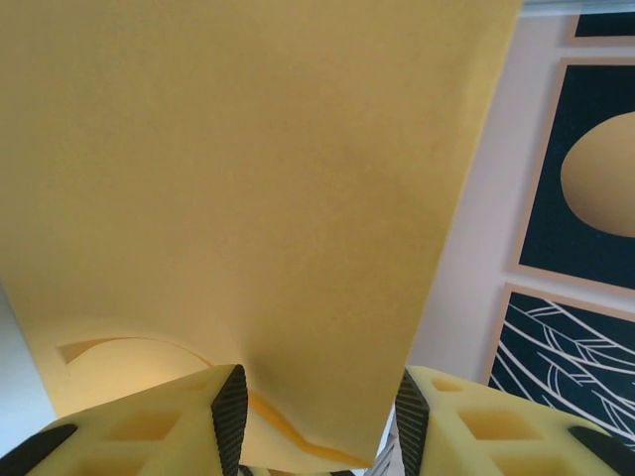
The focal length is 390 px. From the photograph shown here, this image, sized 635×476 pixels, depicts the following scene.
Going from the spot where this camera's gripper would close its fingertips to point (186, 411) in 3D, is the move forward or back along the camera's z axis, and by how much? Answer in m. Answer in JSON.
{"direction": "back", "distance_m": 0.025}

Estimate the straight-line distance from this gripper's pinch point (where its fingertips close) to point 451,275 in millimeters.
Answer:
548

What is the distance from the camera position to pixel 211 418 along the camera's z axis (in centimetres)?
7.0

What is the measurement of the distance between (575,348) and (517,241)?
164 millimetres

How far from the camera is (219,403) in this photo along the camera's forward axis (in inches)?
2.96

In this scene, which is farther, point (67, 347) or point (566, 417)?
point (67, 347)

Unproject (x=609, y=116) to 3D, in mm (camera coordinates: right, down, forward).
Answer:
(415, -175, 547)

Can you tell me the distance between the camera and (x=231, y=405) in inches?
3.28

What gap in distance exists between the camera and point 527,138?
58.4cm

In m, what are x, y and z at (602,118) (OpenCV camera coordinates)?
(0.407, -0.173, 0.551)

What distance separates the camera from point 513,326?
56.8cm

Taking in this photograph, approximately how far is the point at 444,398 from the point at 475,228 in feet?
1.867

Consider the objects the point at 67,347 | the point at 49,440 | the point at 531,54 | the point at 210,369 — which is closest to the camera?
the point at 49,440

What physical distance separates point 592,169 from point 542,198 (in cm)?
7.5

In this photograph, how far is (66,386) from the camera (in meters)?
0.114

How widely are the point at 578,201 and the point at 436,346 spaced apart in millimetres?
292

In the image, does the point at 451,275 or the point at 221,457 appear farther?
the point at 451,275

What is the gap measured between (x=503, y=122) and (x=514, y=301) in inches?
10.73

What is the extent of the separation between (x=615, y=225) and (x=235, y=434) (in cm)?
61.8

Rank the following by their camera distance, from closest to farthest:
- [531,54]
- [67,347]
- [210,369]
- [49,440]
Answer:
[49,440], [210,369], [67,347], [531,54]

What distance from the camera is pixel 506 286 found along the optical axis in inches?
22.58

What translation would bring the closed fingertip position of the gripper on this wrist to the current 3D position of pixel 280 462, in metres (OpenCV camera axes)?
(-0.013, 0.036, 0.029)

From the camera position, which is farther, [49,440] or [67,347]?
[67,347]

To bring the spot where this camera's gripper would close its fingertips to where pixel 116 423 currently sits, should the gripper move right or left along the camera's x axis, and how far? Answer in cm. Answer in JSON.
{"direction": "left", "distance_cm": 3.5}

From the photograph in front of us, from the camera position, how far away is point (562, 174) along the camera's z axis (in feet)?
1.846

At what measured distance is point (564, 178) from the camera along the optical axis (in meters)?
0.562

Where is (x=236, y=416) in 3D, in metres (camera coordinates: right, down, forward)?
(-0.018, 0.040, 0.088)
